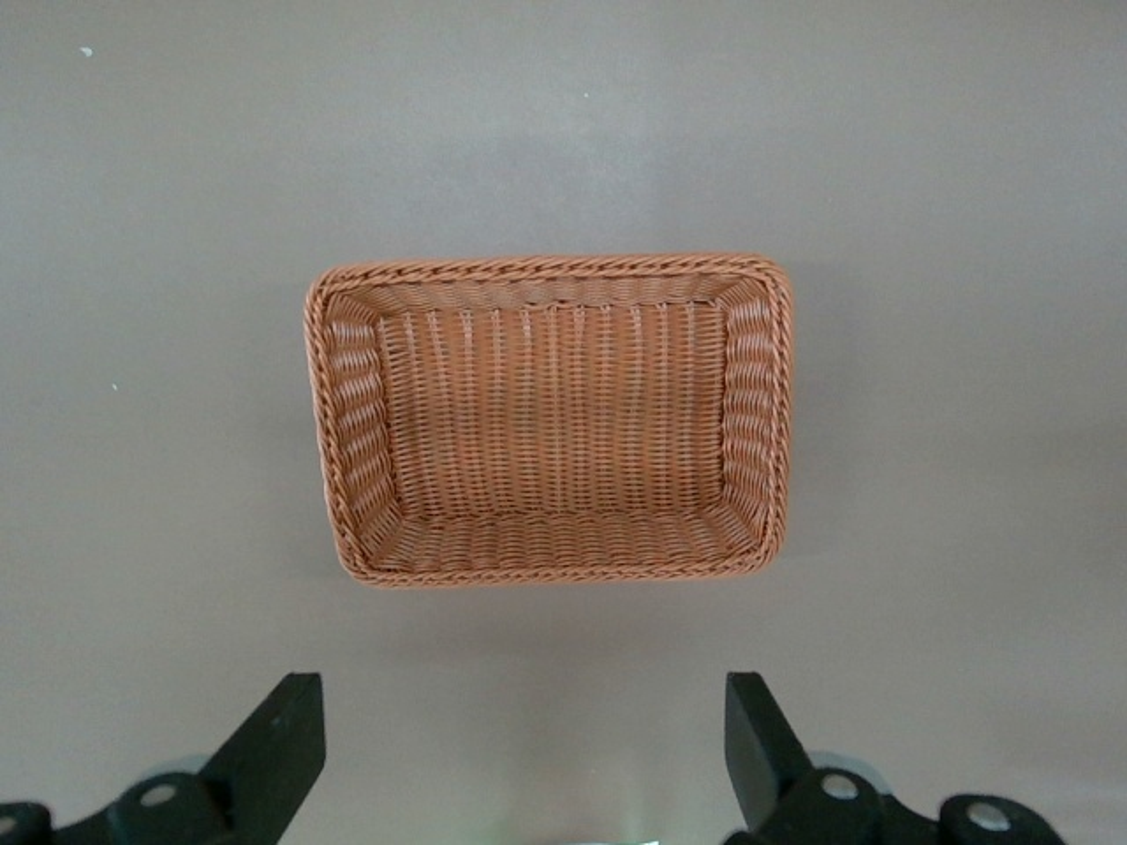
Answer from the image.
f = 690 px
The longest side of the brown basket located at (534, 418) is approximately 33.9 centimetres.
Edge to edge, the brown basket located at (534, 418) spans 23.8 centimetres.
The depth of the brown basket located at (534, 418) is 55.1 centimetres.
